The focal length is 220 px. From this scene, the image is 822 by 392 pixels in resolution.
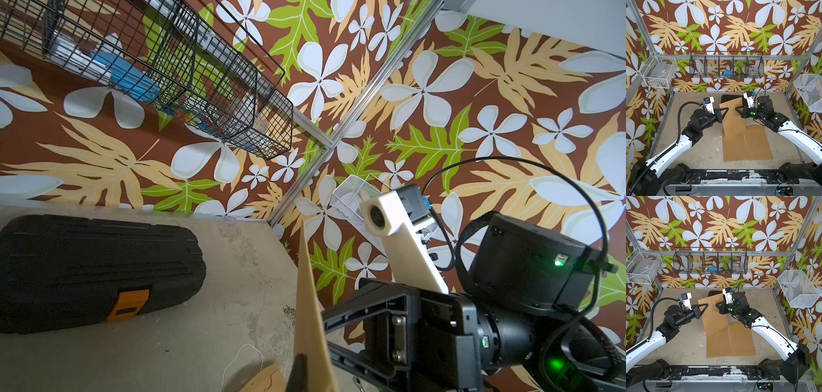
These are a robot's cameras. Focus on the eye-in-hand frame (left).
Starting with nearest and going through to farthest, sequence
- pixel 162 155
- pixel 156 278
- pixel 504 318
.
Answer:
1. pixel 504 318
2. pixel 156 278
3. pixel 162 155

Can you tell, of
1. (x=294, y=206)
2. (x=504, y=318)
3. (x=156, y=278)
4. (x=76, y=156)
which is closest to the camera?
(x=504, y=318)

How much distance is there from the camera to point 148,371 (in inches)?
11.75

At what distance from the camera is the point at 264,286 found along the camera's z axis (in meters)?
0.566

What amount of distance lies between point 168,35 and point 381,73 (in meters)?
0.623

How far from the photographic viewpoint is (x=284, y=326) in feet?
1.688

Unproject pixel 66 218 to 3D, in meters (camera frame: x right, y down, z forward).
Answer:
(-0.347, 0.033, 0.310)

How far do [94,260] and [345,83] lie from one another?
67.9cm

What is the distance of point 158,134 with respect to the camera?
17.30 inches

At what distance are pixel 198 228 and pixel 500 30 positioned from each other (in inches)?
37.38

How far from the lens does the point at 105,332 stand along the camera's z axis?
0.969 ft

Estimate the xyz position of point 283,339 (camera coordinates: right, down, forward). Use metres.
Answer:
(-0.063, 0.302, 0.485)

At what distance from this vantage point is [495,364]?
17.1 centimetres

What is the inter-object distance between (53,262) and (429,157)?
0.770 metres

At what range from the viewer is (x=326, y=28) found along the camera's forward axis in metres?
0.518

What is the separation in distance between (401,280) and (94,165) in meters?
0.539

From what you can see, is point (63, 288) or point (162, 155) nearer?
point (63, 288)

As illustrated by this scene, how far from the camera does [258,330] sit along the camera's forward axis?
458 millimetres

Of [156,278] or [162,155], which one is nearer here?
[156,278]

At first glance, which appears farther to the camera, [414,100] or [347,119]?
[347,119]

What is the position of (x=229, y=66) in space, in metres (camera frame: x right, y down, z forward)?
(-0.154, -0.221, 0.410)

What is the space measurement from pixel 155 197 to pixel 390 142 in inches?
26.46

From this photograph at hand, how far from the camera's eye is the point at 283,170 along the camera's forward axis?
0.761 meters
